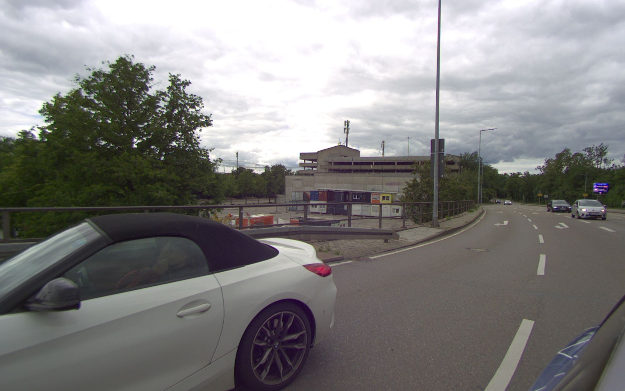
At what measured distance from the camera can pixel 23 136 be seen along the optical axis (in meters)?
19.5

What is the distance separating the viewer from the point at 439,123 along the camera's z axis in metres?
14.4

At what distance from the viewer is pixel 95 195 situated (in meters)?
16.4

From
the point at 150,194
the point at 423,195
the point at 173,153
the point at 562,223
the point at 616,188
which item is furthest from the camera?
the point at 616,188

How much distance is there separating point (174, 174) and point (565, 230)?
19.7 metres

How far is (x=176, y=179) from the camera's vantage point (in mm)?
16263

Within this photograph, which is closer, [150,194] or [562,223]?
[150,194]

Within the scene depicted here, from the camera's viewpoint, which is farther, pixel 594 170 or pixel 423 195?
pixel 594 170

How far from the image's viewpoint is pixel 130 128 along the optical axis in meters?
16.2

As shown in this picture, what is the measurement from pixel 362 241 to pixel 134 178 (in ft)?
36.4

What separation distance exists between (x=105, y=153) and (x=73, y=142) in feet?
4.30

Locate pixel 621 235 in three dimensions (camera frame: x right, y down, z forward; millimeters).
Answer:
(12464, 1529, 13245)

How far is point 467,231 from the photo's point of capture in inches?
570

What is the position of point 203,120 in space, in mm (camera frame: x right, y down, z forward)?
(-6072, -3999, 17882)

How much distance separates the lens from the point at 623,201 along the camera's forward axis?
60747 mm

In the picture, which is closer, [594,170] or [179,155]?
[179,155]

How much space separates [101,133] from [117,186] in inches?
148

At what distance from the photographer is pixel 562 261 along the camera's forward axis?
7659mm

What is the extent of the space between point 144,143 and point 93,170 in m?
3.67

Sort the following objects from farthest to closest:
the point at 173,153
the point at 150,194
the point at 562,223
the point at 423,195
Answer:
the point at 423,195 → the point at 562,223 → the point at 173,153 → the point at 150,194

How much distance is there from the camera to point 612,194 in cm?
6746

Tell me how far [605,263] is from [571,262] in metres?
0.67

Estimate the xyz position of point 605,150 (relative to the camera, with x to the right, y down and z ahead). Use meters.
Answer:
(71.16, -10.60, 79.71)
